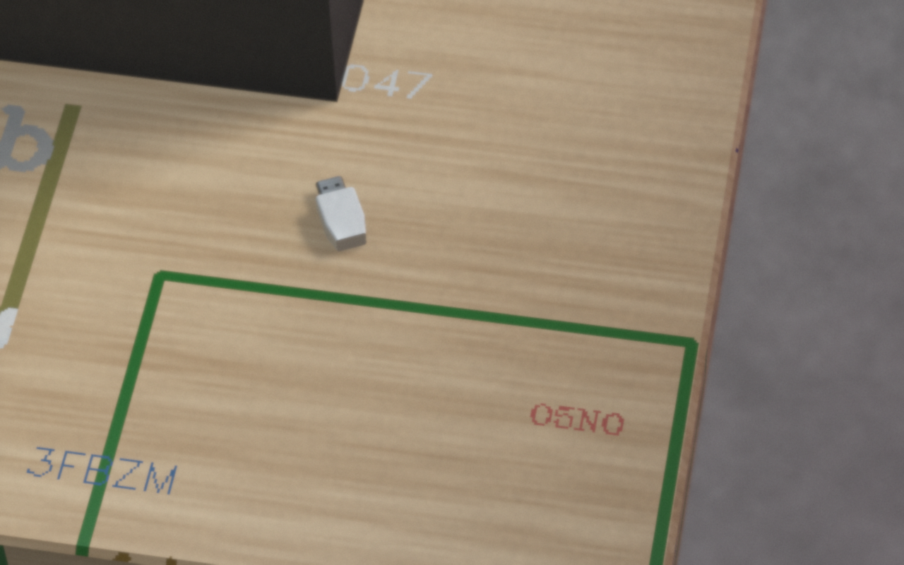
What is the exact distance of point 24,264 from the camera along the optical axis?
3.176 feet

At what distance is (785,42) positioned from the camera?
2043 millimetres

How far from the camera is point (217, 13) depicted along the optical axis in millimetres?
978

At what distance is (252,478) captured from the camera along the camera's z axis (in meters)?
0.921

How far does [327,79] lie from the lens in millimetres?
994

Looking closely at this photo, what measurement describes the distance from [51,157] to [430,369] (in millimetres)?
139

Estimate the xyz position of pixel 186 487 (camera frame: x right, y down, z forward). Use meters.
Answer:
(-0.074, 0.057, 0.920)

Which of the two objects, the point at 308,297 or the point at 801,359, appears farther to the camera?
the point at 801,359

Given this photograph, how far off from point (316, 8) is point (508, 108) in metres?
0.070

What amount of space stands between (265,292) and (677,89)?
5.62 inches

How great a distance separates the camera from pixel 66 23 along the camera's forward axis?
99.5 centimetres

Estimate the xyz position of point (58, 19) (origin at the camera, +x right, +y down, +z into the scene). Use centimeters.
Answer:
(-11.8, -7.9, 99.4)

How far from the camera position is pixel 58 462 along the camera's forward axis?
926 mm

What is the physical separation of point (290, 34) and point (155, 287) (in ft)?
0.282

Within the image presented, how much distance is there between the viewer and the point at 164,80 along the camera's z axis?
1.008 m

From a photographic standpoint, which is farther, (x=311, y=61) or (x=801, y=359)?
(x=801, y=359)

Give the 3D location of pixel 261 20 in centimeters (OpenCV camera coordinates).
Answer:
(-5.6, -7.7, 97.7)

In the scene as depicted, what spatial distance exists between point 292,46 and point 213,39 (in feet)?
0.079

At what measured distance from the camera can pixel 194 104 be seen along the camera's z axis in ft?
3.290

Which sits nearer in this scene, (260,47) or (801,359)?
(260,47)
